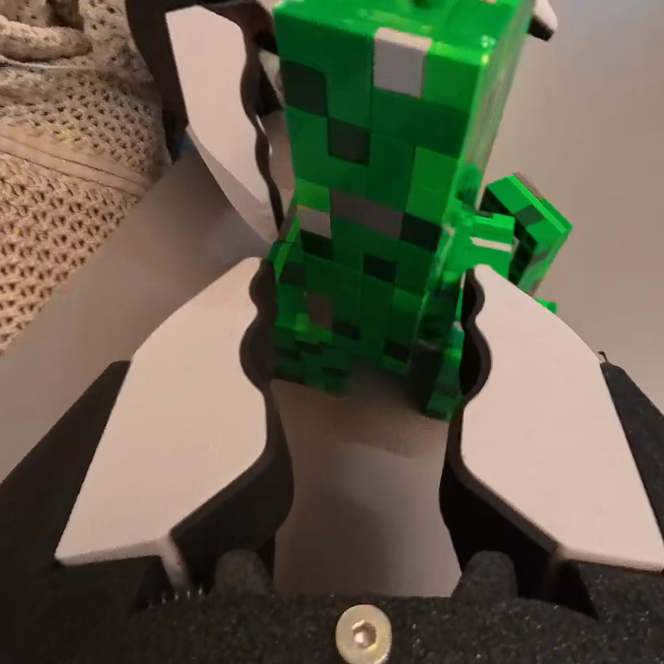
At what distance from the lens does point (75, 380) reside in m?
0.202

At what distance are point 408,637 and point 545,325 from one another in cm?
6.8

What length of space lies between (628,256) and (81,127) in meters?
0.303

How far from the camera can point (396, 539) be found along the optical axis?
17.0 cm

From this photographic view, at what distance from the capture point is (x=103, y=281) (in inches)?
8.83

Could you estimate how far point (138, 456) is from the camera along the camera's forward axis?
0.250 ft

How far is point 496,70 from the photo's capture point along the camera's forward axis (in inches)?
2.99

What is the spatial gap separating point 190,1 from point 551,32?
0.134 meters

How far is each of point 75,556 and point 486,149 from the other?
0.397ft

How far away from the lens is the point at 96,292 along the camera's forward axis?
221 millimetres

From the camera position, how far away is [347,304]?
0.442 ft

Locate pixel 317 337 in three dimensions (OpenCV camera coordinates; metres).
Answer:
(-0.004, 0.000, 0.153)

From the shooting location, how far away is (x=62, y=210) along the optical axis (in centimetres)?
28.7

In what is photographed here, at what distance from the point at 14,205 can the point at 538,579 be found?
0.962 ft

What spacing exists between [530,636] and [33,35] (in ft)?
1.015

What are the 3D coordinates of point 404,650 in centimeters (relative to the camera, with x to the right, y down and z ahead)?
(0.8, 3.2, 5.0)

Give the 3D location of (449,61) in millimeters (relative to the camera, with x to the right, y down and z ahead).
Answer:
(17, -40, 67)

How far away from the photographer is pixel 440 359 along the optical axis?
5.76 inches
